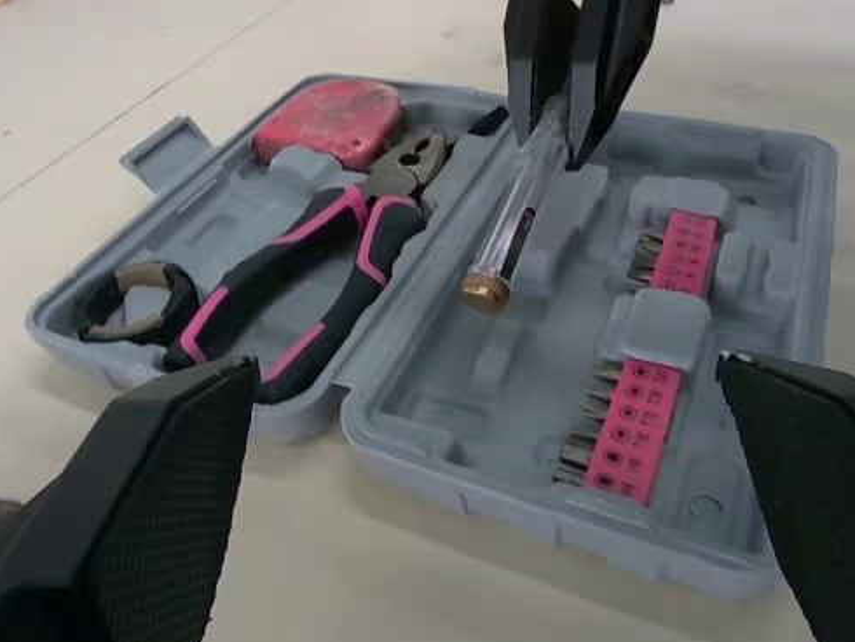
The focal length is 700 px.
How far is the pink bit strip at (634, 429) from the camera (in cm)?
17.2
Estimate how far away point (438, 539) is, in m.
0.18
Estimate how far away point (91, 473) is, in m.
0.06
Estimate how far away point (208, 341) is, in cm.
22.1
